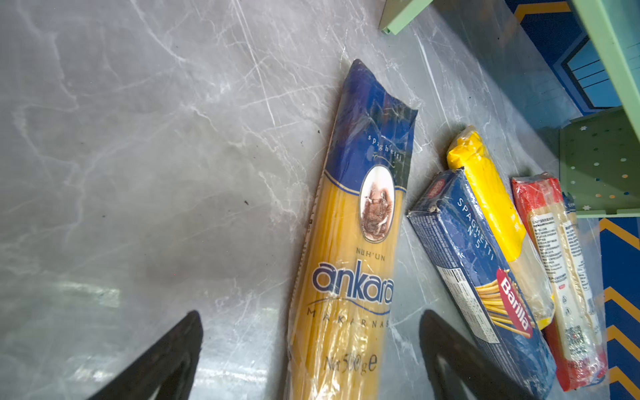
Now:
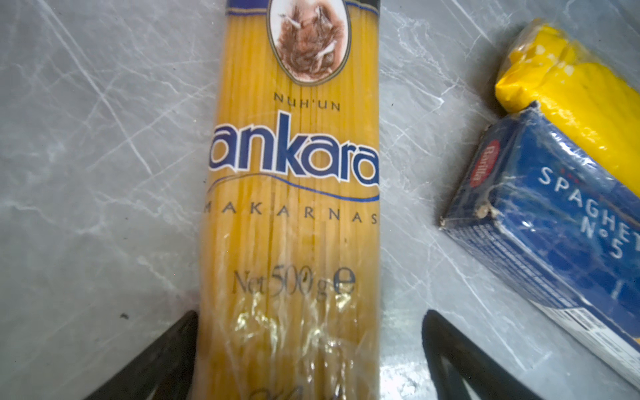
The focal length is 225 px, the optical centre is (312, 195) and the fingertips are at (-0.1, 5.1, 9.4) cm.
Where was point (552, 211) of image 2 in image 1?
[459, 218]
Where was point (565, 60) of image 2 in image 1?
[479, 153]
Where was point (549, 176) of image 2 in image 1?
[461, 203]
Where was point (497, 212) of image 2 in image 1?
[439, 210]
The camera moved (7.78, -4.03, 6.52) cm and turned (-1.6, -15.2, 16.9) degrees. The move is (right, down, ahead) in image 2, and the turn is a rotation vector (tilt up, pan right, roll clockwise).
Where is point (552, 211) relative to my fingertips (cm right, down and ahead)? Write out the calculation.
In image 1: (459, 218)
Lens distortion: small
Corrected for the turn = (459, 218) rotated by (1.6, 15.2, -16.9) degrees = (564, 151)
Shift in y = 151 − 211 = -60 px
Pixels from centre = 151 − 195 = -44 px
Depth = (focal length × move down − pixels from centre × move ahead) ÷ shift = (225 × (-4.03) − (-44) × 6.52) ÷ (-60) = (-906.75 − (-286.88)) ÷ (-60) = -619.87 ÷ (-60) = 10.3 cm
Right of the camera = (x − centre x) × depth ÷ focal length = (552 − 312) × 10.3 ÷ 225 = 11.0 cm
Down from the camera = (y − centre y) × depth ÷ focal length = (211 − 195) × 10.3 ÷ 225 = 0.7 cm
Offset = (right, down, depth) − fingertips = (11.0, 0.7, 10.3) − (-0.1, 5.1, 9.4) = (11.1, -4.4, 0.9) cm
Between the fingers? no
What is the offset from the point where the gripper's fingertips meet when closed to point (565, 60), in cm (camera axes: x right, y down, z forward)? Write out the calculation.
In image 1: (479, 153)
Lens distortion: small
Corrected for the turn = (479, 153) rotated by (1.6, 15.2, -16.9) degrees = (570, 62)
Shift in x = 570 − 565 = 5 px, too small to triangulate
Depth by eye ≈ 12.3 cm
Right of the camera ≈ 13.9 cm
Down from the camera ≈ -6.9 cm
Offset = (right, down, depth) − fingertips = (13.9, -6.9, 12.3) − (-0.1, 5.1, 9.4) = (14.0, -12.0, 2.9) cm
Between the fingers? no
